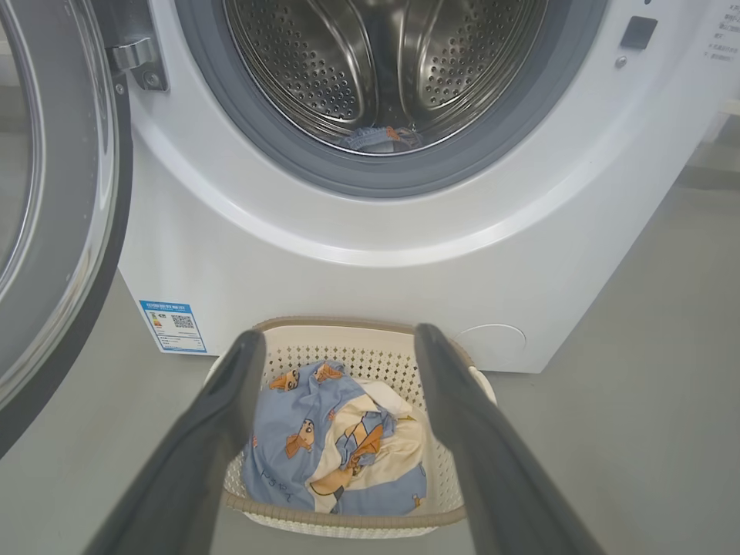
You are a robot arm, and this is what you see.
<question>Who is nearer to the camera, point <376, 328> or point <356, 213>?</question>
<answer>Point <356, 213>.</answer>
<question>Does the clothes at pixel <334, 446> sit beyond the 0.2 m mark from the camera? Write 1 for yes and 0 for no.</question>
<answer>1</answer>
<question>i need the depth for point <319, 165>
Give it in m.</question>
<answer>0.369 m.</answer>
